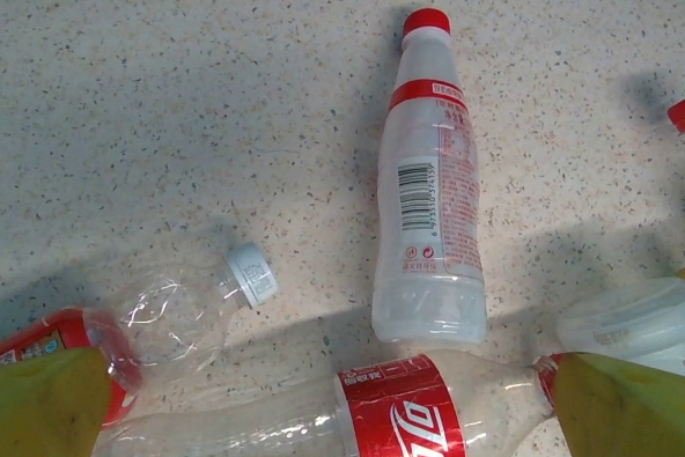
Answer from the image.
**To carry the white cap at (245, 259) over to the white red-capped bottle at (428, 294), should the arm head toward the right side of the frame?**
yes

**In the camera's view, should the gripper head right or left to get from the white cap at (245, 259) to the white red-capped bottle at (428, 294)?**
right

